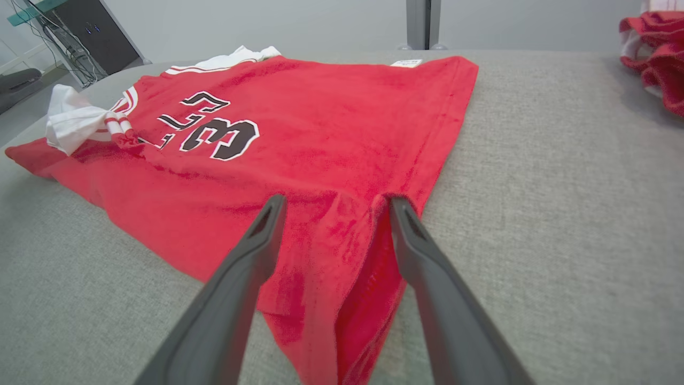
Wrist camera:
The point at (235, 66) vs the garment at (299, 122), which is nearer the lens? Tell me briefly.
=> It's the garment at (299, 122).
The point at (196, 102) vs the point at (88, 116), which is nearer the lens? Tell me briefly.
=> It's the point at (88, 116).
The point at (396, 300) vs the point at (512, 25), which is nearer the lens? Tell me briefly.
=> It's the point at (396, 300).
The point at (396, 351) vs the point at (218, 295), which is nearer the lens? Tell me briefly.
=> It's the point at (218, 295).
